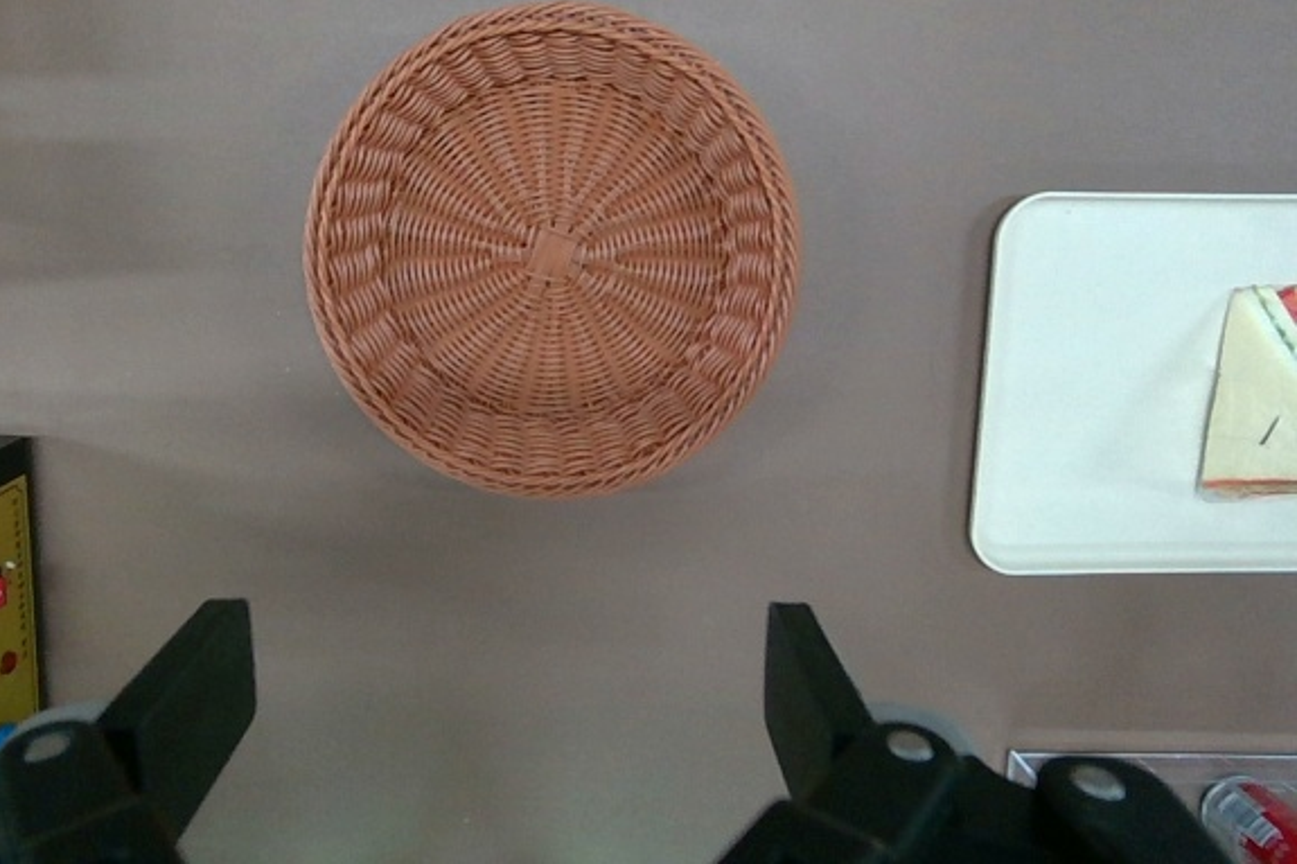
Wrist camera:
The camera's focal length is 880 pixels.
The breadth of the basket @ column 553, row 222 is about 28.9 cm.
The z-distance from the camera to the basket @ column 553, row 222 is 55.9 cm.
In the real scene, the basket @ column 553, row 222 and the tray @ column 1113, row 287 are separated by 37.9 cm, point to point.
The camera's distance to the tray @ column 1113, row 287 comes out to 58.7 cm.
